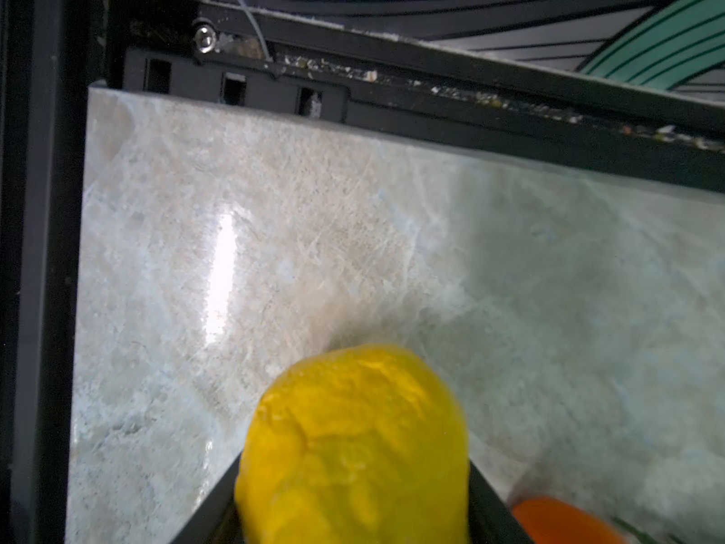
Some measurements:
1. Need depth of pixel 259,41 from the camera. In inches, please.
Approximately 5.7 in.
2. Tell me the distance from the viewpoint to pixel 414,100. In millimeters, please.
Approximately 153 mm.
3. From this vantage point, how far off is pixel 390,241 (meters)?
Approximately 0.108 m.
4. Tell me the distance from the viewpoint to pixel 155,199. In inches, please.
Approximately 4.1 in.
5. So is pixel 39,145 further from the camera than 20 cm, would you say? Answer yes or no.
No.
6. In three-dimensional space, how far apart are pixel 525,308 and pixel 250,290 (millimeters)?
Approximately 99 mm.
